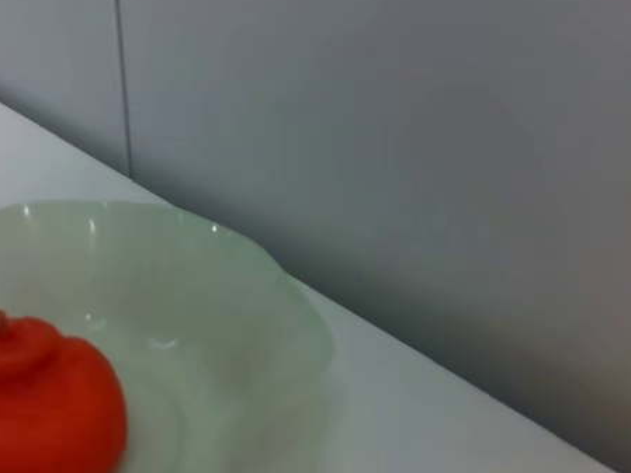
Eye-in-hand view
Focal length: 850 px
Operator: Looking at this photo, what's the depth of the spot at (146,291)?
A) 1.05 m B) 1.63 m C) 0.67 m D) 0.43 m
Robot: D)
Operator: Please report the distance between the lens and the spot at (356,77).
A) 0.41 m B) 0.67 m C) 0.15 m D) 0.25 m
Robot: A)
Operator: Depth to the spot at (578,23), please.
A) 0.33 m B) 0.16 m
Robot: A)
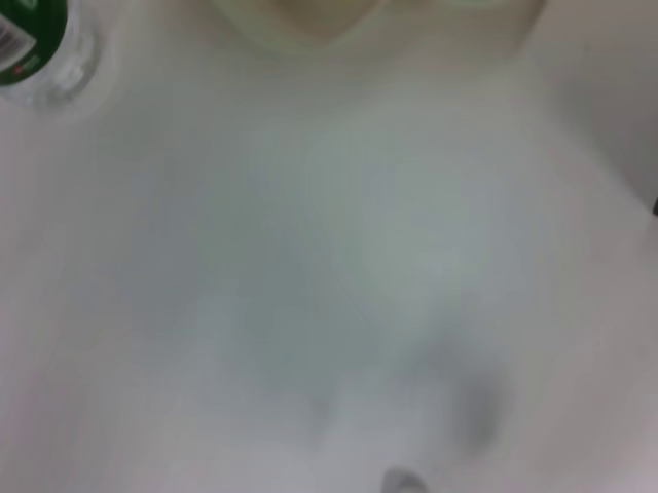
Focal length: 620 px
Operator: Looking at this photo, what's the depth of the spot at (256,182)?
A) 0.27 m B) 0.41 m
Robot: A)
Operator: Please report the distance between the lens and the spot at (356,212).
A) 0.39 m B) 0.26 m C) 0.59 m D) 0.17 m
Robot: B)
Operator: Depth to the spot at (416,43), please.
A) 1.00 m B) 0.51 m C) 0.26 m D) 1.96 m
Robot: C)
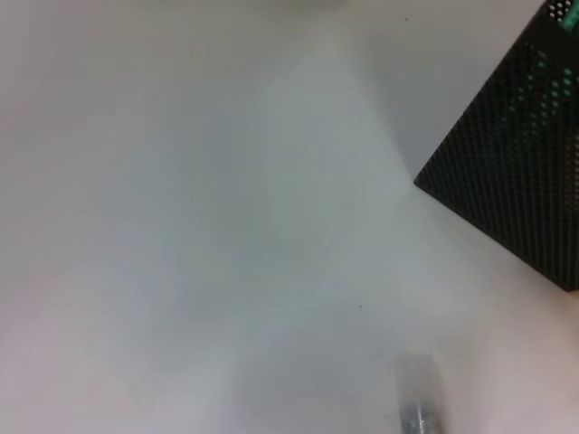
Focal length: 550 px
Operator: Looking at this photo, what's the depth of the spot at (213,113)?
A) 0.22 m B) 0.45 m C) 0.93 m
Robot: A)
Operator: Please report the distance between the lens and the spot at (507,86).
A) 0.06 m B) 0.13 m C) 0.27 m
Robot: B)
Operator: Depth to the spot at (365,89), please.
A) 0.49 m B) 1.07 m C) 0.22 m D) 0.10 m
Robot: C)
